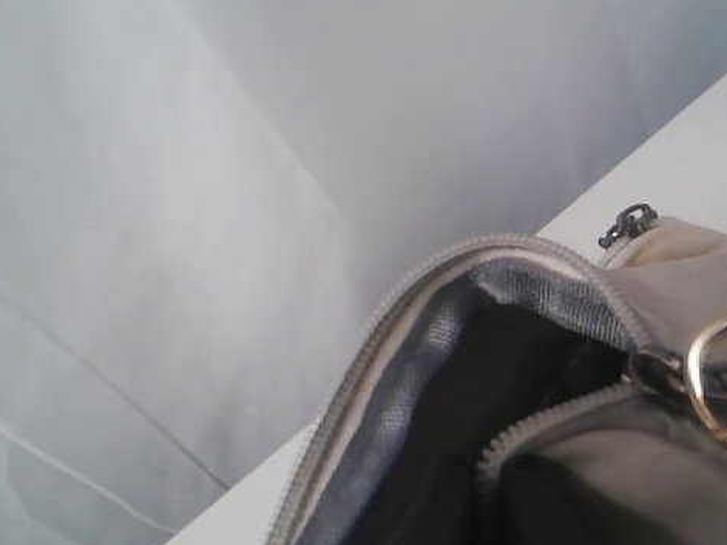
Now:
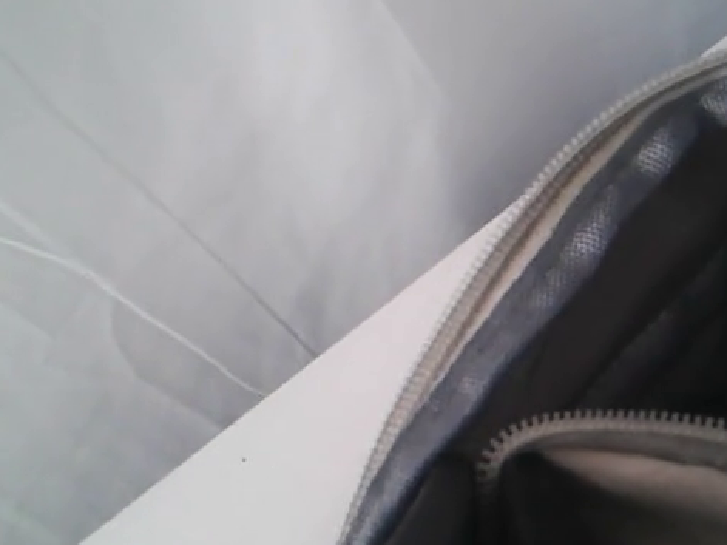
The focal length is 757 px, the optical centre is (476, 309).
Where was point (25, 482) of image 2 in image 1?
out of view
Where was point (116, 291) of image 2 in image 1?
[14, 433]
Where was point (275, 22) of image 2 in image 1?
[180, 171]
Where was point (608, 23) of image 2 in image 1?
[497, 161]
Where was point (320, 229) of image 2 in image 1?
[228, 359]
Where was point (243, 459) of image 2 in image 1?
out of view
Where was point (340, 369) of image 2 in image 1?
[248, 500]
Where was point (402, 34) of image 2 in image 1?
[304, 177]
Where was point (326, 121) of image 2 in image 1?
[232, 257]
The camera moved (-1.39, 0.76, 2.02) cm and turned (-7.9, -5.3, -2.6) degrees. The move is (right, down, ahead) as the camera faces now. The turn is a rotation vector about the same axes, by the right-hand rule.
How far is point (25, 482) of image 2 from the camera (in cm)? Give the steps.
Same point in image 1: out of view, so can't triangulate
Estimated depth ≈ 45.2 cm
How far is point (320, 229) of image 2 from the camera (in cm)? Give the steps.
Same point in image 1: (228, 359)
Lens distortion: small
Without the rotation = (228, 359) rotated by (7.9, 5.3, 2.6) degrees = (304, 245)
Disparity in x = 304 - 320 = -16 px
Pixels from centre = 304 - 476 = -172 px
Depth = (focal length × move right - pixels from centre × move ahead) / disparity = (757 × (-1.39) - (-172) × 2.02) / (-16) = (-1052.23 - (-347.44)) / (-16) = -704.79 / (-16) = 44.0 cm
